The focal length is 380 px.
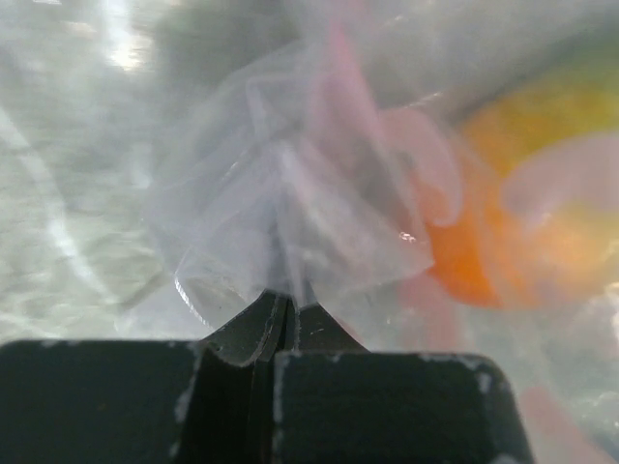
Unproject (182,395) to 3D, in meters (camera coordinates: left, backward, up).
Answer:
(0.011, -0.033, -0.014)

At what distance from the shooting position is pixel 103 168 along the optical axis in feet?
0.392

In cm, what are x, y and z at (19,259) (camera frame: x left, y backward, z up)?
(10.5, -13.7, -0.9)

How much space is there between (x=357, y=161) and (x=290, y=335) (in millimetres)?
67

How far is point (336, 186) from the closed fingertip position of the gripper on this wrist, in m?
0.042

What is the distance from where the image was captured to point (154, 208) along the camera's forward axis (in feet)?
0.424

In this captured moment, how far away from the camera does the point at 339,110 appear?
0.383 feet

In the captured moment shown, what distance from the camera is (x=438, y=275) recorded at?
0.496 feet

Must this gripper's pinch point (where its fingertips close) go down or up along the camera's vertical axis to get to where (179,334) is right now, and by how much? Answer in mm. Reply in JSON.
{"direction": "down", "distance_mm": 27}

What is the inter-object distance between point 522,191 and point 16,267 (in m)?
0.187

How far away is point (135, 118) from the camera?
11.1 centimetres

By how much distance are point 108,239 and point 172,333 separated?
5.3 cm

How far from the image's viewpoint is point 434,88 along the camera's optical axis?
114 mm

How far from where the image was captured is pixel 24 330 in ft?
0.518

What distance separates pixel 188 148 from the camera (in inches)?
4.68

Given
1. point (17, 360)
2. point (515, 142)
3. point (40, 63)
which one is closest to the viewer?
point (17, 360)

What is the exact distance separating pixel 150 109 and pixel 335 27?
0.058 metres

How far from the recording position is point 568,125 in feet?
0.400

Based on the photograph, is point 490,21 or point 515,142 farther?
point 515,142

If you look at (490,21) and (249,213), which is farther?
(249,213)

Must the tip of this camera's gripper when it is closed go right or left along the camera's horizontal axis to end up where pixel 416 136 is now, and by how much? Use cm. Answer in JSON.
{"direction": "right", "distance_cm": 4.1}

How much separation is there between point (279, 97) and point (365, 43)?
28mm

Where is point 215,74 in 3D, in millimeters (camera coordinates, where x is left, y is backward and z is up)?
(26, -106, 45)

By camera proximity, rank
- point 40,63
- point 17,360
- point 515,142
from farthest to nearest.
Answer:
point 515,142 → point 40,63 → point 17,360

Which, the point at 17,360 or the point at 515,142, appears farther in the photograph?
the point at 515,142

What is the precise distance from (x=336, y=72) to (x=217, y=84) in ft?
0.113

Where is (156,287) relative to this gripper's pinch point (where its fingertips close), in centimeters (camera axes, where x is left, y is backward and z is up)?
(5.5, -0.1, -0.3)
